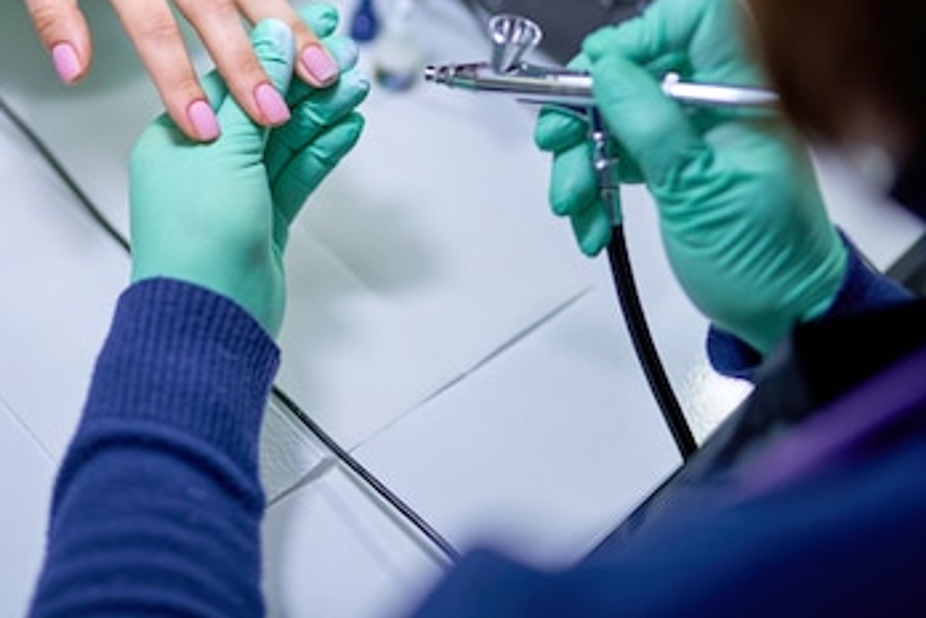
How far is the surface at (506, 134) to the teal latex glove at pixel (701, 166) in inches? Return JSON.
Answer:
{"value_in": 7.1}
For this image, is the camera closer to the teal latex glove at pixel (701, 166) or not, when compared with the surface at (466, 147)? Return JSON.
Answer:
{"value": true}
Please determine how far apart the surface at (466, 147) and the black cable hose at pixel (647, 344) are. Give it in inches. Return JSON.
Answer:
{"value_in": 6.4}
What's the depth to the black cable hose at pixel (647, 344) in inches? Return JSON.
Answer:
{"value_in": 33.8}
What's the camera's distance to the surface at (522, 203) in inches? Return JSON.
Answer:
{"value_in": 38.0}
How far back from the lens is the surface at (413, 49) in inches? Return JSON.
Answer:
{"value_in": 40.2}
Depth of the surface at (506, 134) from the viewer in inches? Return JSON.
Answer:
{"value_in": 39.3}
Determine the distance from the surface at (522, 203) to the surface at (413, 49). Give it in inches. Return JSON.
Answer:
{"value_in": 3.9}
